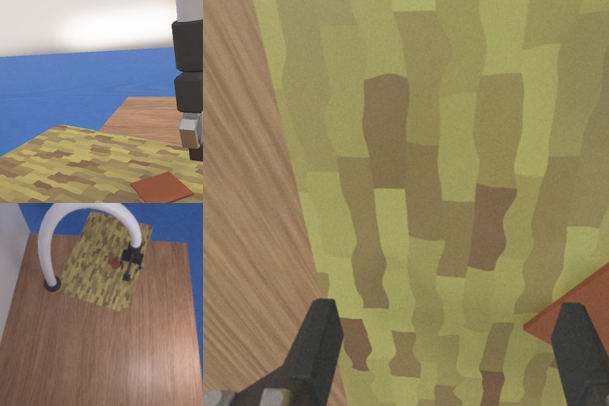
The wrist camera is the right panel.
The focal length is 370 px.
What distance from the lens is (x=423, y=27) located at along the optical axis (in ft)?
0.347

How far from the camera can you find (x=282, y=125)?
128mm

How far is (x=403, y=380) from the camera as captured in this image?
208mm

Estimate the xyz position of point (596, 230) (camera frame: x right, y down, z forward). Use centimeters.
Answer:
(7.5, 1.1, 13.8)

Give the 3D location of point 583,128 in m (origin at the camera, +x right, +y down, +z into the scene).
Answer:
(0.059, -0.025, 0.116)

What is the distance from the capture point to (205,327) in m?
0.196

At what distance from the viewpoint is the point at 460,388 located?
20.8cm

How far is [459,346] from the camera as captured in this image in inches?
7.33

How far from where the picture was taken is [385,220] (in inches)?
5.75

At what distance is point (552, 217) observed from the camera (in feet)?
0.449

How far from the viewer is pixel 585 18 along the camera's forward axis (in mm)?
99

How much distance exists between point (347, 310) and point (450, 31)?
0.430ft

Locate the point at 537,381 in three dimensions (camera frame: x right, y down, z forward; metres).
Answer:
(0.073, 0.099, 0.198)
